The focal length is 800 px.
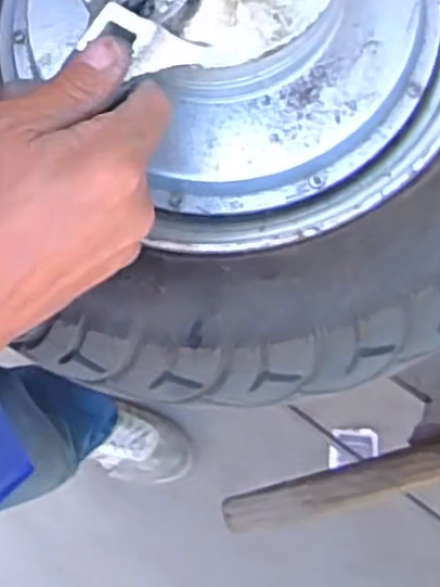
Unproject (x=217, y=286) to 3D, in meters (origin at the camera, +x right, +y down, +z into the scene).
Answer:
(-0.001, -0.003, 0.358)

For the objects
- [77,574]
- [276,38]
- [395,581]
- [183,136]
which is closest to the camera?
[276,38]

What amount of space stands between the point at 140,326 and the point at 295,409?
1073mm

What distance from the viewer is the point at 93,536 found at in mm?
1529

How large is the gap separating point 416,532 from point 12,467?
0.806 metres

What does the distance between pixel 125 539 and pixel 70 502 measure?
11.7 centimetres

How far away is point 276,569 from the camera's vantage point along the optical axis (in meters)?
1.448

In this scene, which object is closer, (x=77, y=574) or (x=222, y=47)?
(x=222, y=47)

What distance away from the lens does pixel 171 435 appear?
4.742 ft

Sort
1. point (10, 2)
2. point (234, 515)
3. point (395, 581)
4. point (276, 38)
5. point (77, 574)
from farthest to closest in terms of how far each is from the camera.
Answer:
point (77, 574)
point (395, 581)
point (234, 515)
point (10, 2)
point (276, 38)

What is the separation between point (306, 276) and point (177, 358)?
6.6cm

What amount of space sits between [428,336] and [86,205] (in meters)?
0.166

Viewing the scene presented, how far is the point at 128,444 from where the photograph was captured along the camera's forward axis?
1.449 meters

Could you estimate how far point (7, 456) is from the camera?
745 millimetres

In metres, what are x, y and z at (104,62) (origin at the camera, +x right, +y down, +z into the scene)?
(-0.047, -0.093, 0.315)

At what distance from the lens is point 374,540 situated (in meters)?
1.392

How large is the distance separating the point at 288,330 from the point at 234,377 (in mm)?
32

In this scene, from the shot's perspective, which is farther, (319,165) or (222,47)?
(319,165)

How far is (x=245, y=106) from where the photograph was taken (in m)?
0.379

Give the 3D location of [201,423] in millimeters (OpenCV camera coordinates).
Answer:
(-32, 217, 1425)

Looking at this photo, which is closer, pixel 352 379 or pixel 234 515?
pixel 352 379

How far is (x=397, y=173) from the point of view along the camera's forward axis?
0.368 m

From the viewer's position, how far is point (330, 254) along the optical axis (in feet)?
1.169
